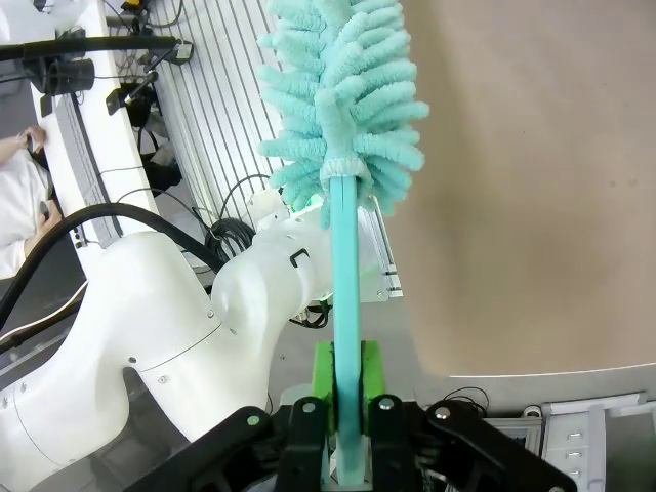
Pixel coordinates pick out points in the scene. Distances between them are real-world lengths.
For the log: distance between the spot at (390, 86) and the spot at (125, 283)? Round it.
I'd say 10 inches.
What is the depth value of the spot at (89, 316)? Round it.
Its depth is about 11 inches.
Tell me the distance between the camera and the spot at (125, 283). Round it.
Around 11 inches.
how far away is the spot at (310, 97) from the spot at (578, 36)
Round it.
Around 12 inches.
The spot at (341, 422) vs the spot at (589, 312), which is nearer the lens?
That's the spot at (341, 422).
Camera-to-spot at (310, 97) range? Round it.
5 inches, roughly.
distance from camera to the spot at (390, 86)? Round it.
Depth: 5 inches.
